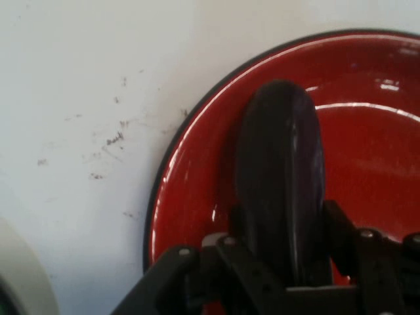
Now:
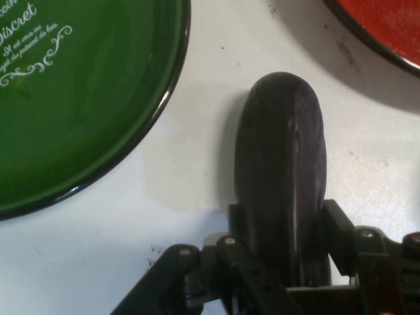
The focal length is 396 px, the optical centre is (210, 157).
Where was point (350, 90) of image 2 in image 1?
out of view
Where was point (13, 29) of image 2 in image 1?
out of view
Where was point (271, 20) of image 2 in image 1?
out of view
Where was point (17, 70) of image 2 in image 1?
out of view
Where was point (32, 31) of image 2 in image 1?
out of view
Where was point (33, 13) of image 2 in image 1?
out of view
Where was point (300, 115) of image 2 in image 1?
moved
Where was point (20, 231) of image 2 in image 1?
out of view
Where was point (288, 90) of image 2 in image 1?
moved
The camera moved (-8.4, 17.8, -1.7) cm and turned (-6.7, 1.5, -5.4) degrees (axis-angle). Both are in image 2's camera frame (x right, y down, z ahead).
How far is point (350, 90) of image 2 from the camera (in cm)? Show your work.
Match in image 1: out of view, so can't triangulate
Depth by eye ~ 23.7 cm
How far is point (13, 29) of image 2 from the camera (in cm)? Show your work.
Match in image 1: out of view, so can't triangulate
Depth by eye ~ 23.9 cm
